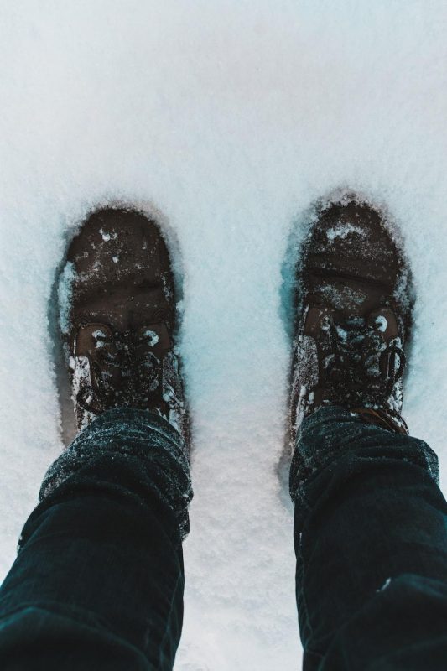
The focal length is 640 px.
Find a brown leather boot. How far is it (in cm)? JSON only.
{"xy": [351, 316], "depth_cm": 62.1}
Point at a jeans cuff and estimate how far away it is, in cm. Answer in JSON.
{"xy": [134, 444], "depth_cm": 51.3}
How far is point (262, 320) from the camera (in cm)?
62.5
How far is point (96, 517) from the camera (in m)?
0.443
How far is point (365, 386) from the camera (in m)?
0.607
